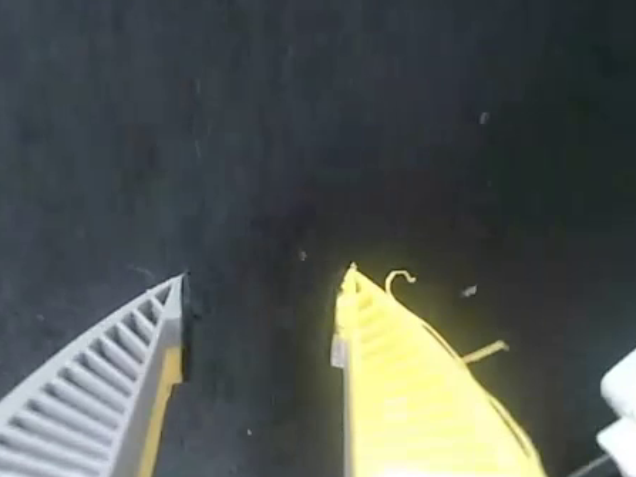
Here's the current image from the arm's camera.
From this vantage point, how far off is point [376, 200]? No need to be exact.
around 152 mm
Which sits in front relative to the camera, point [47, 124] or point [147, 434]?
point [147, 434]
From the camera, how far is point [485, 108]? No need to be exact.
around 153 mm
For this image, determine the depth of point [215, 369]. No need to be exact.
around 152 mm
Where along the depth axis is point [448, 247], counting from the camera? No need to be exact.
around 152 mm
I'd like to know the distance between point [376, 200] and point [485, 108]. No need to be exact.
around 33 mm
